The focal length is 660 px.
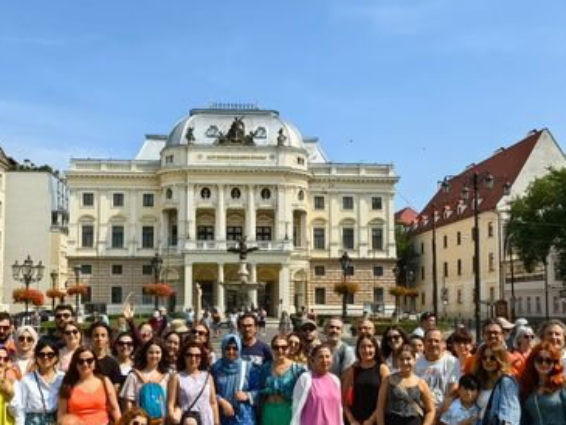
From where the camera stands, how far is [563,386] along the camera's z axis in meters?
5.33

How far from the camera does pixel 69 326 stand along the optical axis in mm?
6361

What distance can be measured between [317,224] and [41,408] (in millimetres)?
62288

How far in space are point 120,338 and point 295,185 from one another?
5840 centimetres

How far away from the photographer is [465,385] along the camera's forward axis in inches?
228

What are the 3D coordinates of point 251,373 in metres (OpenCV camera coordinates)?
(-0.34, 1.73, 6.95)

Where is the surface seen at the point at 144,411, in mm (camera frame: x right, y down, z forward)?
(-1228, 1770, 5669)

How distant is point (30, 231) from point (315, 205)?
28.1 metres

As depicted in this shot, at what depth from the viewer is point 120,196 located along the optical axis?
66220 mm

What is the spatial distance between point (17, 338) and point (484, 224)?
60.2m

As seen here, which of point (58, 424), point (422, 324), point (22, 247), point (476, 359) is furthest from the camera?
point (22, 247)

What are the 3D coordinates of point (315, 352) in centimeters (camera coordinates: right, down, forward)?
(31, 138, 636)

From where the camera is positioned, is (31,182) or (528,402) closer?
(528,402)

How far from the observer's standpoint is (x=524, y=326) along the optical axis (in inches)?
308

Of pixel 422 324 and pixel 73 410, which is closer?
pixel 73 410

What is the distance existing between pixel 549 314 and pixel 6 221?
159 feet

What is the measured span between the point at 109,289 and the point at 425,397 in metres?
61.7

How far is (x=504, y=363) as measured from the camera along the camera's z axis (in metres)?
5.60

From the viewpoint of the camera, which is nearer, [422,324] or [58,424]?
[58,424]

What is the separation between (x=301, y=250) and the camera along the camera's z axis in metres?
64.2

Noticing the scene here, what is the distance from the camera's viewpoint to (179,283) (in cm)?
6078

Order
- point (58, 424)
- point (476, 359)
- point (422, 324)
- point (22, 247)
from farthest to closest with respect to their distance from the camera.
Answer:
point (22, 247), point (422, 324), point (476, 359), point (58, 424)

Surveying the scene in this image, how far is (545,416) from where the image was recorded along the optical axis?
210 inches
